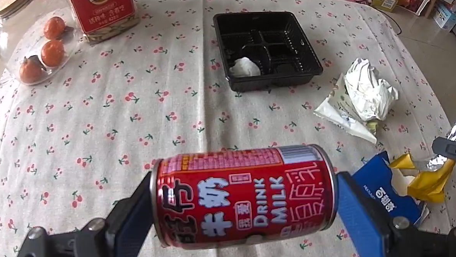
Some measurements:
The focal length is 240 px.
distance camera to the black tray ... 0.309m.
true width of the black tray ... 0.113m.
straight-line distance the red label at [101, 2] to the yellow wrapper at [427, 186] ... 0.439m.
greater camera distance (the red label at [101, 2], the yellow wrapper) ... The red label.
